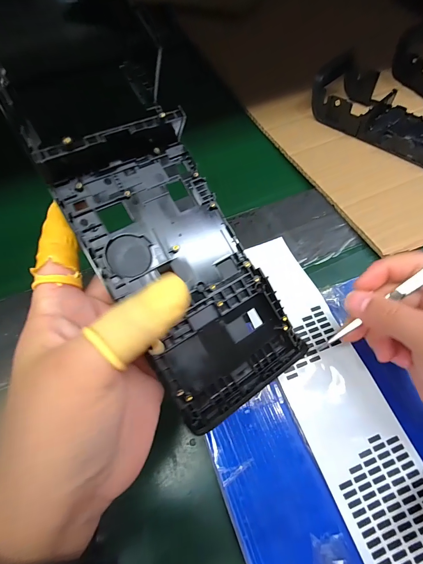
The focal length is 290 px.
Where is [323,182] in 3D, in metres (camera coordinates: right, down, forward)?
(0.119, -0.105, 0.310)

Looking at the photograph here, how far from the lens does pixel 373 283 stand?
187 mm

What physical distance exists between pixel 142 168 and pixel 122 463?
0.141 m

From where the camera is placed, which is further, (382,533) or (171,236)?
(382,533)

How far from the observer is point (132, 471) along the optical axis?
12.5 cm

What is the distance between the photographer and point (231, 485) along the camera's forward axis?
0.627 feet

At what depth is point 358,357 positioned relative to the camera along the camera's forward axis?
221mm

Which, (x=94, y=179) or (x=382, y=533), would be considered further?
(x=382, y=533)

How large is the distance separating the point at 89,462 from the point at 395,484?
0.194m

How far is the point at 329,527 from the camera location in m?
0.180

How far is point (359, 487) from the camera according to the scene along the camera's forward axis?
0.186 metres

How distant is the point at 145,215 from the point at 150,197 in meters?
0.011

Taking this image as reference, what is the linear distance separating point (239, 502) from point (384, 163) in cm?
34.8

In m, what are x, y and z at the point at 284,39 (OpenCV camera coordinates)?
(0.146, -0.486, 0.584)

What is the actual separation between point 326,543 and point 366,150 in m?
0.365

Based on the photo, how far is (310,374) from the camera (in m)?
0.218

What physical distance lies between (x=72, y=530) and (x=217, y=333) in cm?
9.6

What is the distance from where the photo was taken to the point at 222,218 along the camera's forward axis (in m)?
0.167

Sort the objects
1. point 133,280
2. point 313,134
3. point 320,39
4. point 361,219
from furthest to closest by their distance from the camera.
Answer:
point 320,39 > point 313,134 > point 361,219 > point 133,280

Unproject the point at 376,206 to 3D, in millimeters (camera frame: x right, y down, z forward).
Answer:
(164, -75, 291)

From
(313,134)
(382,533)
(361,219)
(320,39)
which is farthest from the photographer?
(320,39)

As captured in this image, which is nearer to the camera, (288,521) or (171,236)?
(171,236)

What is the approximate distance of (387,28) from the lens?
1.660 ft
